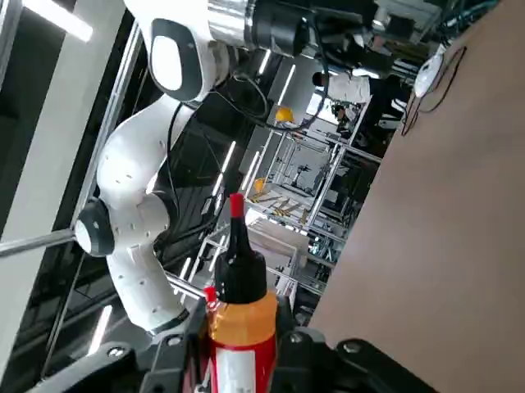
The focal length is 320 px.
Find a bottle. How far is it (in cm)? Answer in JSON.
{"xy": [241, 315], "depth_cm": 12.3}
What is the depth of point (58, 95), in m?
2.475
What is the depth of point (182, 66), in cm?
41.5
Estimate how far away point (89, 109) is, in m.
2.629
